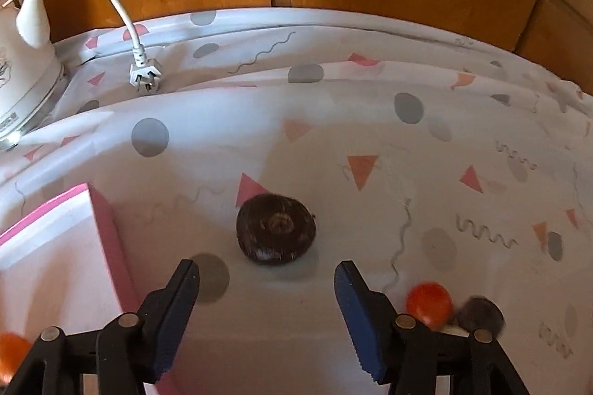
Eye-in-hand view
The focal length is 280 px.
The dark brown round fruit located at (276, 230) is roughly 4.5 centimeters across.
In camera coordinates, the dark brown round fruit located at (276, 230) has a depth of 15.3 centimeters.
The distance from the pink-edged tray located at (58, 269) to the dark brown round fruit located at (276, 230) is 16.1 centimeters.
